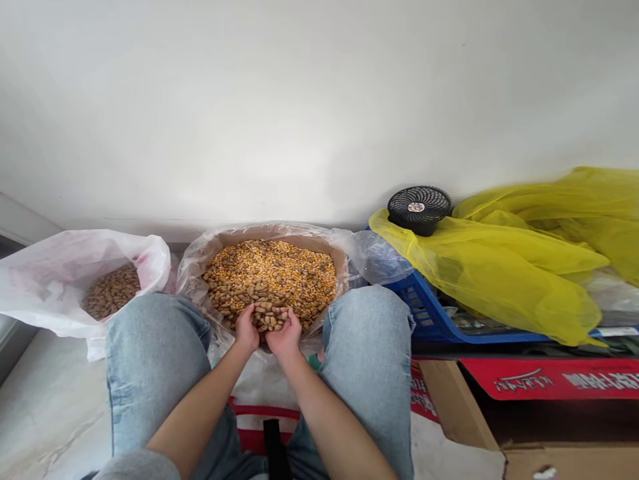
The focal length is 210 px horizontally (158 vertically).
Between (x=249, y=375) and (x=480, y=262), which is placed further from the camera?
(x=249, y=375)

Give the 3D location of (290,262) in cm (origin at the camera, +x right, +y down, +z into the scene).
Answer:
(-10.5, 10.6, 73.6)

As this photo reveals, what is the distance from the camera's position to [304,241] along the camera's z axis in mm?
753

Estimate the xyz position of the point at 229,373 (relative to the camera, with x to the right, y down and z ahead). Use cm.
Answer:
(-14.7, 29.1, 32.3)

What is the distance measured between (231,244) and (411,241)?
551 mm

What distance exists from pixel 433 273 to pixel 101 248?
0.90 meters

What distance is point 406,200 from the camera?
64.2 cm

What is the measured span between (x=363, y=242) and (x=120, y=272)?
89.0 cm

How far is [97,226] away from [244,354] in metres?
0.70

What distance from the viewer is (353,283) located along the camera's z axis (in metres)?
0.62

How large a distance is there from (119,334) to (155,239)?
0.40m

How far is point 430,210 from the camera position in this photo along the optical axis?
631 mm

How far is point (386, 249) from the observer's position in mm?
609

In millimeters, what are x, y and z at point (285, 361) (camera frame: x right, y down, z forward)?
(-65, 300, 386)

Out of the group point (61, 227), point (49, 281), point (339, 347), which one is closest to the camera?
point (339, 347)

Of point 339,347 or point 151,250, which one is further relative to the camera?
point 151,250

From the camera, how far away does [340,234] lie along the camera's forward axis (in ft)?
2.10

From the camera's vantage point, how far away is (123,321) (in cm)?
26.7

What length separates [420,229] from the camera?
651mm

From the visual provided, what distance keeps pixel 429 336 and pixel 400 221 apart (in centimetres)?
38.6

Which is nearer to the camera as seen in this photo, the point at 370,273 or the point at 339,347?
the point at 339,347

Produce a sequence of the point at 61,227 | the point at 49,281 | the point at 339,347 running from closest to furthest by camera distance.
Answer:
the point at 339,347 → the point at 49,281 → the point at 61,227

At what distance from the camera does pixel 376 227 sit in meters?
0.62
